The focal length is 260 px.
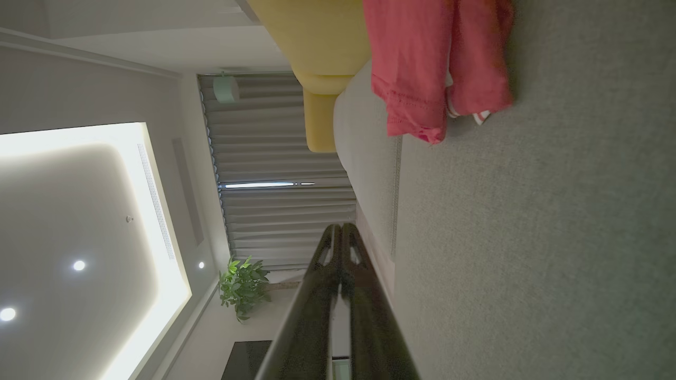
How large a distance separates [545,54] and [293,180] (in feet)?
12.138

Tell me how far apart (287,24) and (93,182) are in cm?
251.7

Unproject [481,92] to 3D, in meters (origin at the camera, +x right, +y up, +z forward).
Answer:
(0.085, 0.070, 0.152)

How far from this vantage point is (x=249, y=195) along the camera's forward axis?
378.0cm

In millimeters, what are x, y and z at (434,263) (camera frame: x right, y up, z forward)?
(94, -52, 256)

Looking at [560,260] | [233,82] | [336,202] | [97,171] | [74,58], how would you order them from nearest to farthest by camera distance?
[560,260], [74,58], [97,171], [233,82], [336,202]

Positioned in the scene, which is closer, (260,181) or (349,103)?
(349,103)

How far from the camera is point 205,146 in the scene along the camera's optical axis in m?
3.440

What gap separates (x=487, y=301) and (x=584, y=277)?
73 mm

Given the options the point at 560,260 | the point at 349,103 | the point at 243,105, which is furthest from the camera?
the point at 243,105

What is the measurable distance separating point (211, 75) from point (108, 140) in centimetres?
153.9

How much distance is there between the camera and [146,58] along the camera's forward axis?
7.242 ft

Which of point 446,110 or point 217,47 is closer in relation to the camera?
point 446,110

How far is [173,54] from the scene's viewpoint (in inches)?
83.23

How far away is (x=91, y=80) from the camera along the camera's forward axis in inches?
78.58

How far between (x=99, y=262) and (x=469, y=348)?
2.968 meters

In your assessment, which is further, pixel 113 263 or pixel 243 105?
pixel 243 105

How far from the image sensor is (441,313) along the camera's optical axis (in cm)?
24.3

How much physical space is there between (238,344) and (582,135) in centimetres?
333.1

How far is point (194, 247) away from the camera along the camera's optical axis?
139.68 inches

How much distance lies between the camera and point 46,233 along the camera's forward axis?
5.746 ft

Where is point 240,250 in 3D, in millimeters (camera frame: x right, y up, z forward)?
(-1539, -624, 4082)

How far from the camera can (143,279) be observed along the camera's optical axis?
8.871 ft
